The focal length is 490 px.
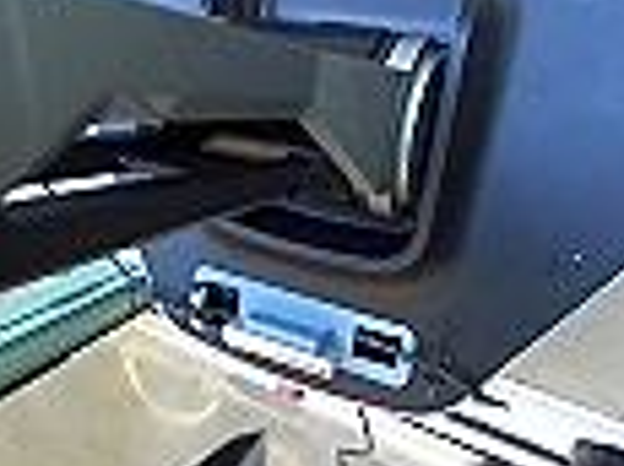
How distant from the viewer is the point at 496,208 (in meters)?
0.351

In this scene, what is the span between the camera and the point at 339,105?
9.74 inches

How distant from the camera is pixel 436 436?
0.806m

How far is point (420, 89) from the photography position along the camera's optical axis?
0.973 ft

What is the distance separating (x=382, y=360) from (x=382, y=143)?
0.214 metres

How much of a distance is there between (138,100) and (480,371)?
34.4 cm

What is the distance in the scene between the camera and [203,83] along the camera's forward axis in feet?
0.522

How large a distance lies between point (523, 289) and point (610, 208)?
0.273 ft

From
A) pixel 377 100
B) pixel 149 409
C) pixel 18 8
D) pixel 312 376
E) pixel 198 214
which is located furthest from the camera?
pixel 149 409

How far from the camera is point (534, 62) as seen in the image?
0.330m

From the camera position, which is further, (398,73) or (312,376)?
(312,376)

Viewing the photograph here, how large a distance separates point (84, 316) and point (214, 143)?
31.73 inches

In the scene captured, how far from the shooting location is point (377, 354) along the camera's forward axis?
42.8 centimetres

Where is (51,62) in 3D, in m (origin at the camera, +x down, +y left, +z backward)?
(-0.039, 0.059, -0.117)

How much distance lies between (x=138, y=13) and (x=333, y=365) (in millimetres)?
368

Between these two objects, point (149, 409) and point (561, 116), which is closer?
point (561, 116)

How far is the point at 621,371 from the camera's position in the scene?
61.4 cm

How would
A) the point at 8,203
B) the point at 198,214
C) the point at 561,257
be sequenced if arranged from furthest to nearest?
the point at 561,257 → the point at 198,214 → the point at 8,203

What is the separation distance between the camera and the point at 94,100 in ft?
0.423

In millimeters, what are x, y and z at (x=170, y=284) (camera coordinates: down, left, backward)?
(55, 150, -542)

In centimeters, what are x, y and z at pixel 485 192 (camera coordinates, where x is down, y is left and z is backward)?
(-3.0, -12.8, -35.2)

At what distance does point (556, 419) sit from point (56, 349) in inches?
32.39

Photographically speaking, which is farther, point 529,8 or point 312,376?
point 312,376
